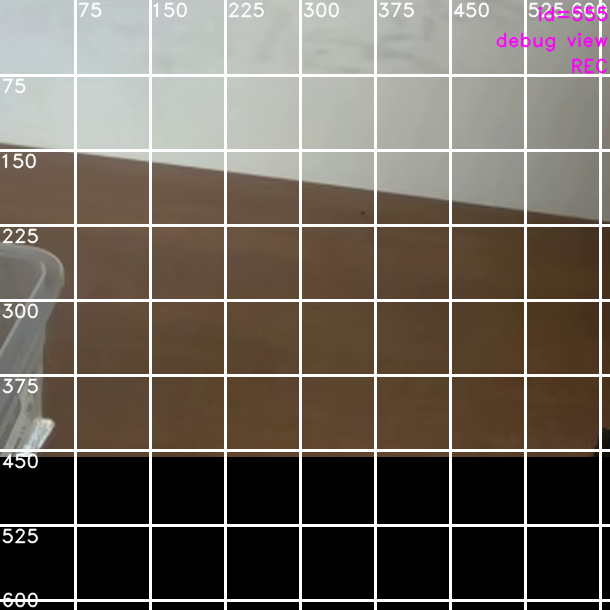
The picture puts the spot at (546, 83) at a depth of 0.597m.
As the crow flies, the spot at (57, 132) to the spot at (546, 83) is 0.452m.
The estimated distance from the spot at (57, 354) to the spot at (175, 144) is 0.293m.
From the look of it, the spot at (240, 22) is 0.558m from the camera.
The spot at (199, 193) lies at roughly 0.571m from the camera.
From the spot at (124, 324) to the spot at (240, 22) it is 0.299m.
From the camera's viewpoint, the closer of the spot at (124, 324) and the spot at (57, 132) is the spot at (124, 324).
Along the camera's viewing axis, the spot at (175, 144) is 0.604m out.
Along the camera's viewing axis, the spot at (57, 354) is 0.355m out.
